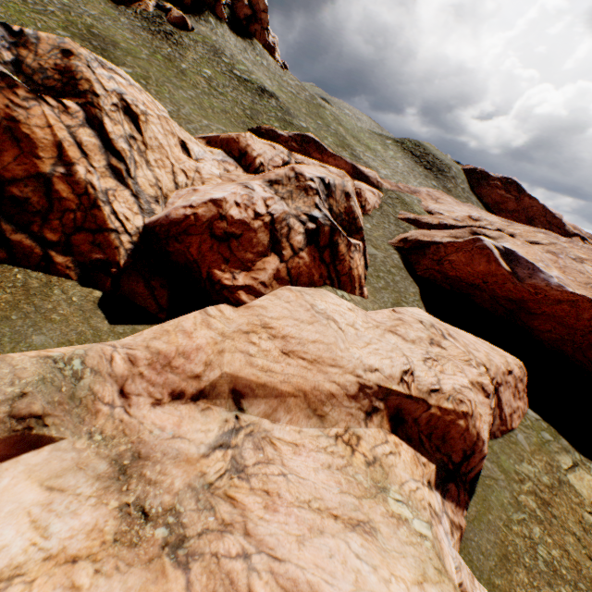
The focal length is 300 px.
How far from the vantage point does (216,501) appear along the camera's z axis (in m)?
7.80

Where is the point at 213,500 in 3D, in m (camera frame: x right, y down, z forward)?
(-2.19, 5.42, 7.83)

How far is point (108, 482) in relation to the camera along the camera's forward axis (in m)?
7.94

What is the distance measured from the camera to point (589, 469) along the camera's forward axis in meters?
18.5

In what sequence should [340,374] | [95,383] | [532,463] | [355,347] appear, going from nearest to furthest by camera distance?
[95,383]
[340,374]
[355,347]
[532,463]

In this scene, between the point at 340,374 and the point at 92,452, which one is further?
the point at 340,374

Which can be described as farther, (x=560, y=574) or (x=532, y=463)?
(x=532, y=463)

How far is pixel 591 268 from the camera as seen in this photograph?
30.9 metres

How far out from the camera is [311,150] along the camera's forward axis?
35750 mm

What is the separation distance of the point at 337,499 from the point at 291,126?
1772 inches

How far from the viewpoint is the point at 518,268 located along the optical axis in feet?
80.4

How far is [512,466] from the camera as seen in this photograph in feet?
53.4

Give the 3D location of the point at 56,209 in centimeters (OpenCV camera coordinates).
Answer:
(-1023, -370, 1266)

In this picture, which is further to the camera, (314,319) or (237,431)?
(314,319)

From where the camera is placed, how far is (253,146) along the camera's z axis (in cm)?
2589

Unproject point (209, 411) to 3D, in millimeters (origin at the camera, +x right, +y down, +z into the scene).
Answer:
(-3070, 4088, 10508)

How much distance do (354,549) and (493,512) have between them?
11.0 metres

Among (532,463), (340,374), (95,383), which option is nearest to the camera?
(95,383)

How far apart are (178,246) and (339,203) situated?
1172cm

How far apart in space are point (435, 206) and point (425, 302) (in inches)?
876

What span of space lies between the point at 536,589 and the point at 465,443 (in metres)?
6.19

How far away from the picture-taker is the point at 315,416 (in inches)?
463

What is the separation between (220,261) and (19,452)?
9.88m
